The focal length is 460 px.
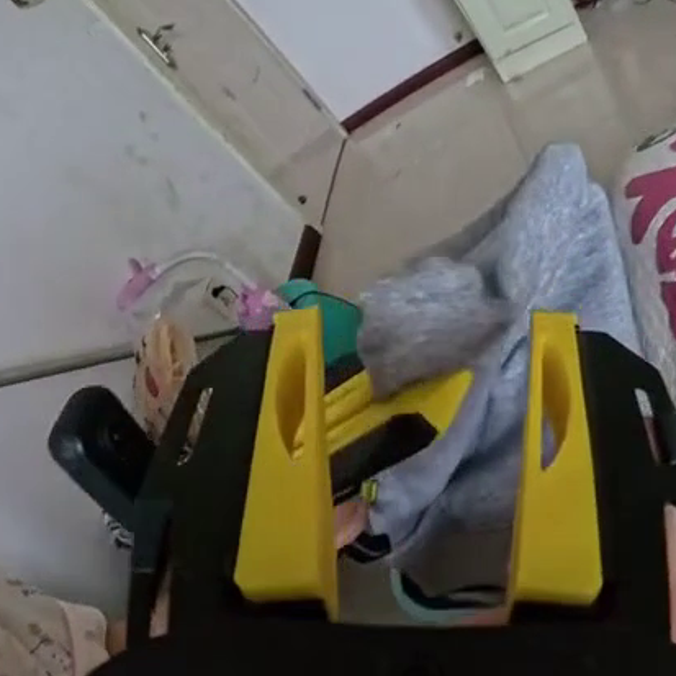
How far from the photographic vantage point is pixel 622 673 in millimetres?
39

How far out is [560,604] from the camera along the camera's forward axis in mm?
55

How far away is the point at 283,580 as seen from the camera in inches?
2.54

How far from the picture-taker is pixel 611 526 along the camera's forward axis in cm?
6.2

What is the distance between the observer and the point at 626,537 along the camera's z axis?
5.9cm

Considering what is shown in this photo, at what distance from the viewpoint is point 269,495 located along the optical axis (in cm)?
7.7

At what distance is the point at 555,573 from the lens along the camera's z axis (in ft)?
0.189

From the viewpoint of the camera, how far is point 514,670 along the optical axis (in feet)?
0.141

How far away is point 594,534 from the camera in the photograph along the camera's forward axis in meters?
0.061
